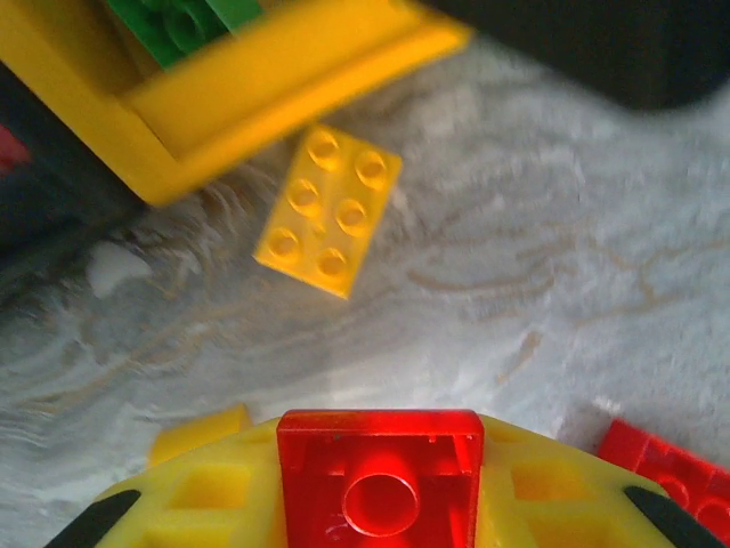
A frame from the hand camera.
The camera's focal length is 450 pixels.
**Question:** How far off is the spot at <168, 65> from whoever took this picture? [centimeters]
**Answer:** 13.9

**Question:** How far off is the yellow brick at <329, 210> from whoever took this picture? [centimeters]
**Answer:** 14.2

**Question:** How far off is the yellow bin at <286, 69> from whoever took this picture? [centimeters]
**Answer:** 12.1

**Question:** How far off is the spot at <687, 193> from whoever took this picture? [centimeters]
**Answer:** 16.3

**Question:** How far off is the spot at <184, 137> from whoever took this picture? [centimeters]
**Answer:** 12.1

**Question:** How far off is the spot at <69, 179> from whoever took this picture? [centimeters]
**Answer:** 11.5

